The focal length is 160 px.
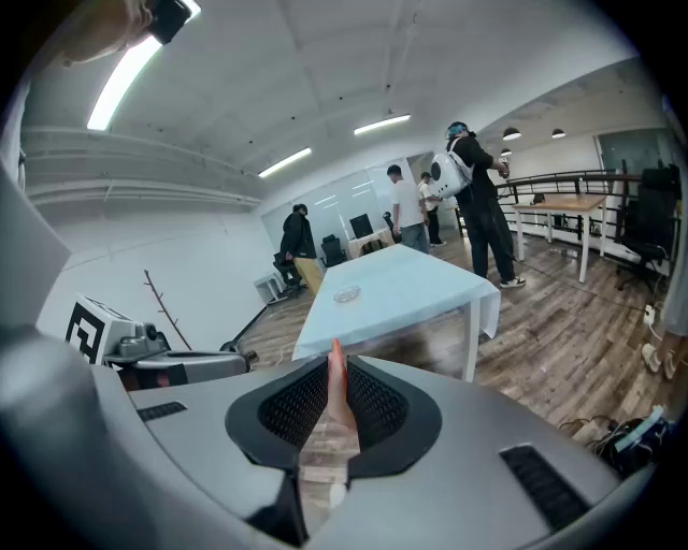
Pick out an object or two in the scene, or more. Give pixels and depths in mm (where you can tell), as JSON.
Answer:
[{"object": "thin orange-pink shrimp", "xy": [335, 392]}, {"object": "plate", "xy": [346, 295], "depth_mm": 837}]

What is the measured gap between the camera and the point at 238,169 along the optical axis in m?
2.409

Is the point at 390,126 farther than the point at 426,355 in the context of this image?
Yes

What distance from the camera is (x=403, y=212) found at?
206.3 centimetres

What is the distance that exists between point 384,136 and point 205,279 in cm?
502.0

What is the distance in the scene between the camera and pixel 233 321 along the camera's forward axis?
8.414 ft

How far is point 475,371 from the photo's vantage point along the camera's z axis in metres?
0.749

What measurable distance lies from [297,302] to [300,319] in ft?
2.868

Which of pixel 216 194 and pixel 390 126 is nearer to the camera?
pixel 216 194

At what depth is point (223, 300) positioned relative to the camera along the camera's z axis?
2.475 metres

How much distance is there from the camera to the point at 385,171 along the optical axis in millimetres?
3632

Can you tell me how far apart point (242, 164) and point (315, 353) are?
4.346 metres

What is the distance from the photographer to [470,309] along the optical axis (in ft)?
1.747

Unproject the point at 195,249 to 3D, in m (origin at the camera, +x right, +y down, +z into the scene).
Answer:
(-2.469, -0.409, 2.129)

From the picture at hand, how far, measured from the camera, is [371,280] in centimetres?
94.2

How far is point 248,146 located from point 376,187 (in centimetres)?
306.7

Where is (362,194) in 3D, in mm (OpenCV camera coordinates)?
(478, -1981, 3792)

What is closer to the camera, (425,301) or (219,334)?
(425,301)
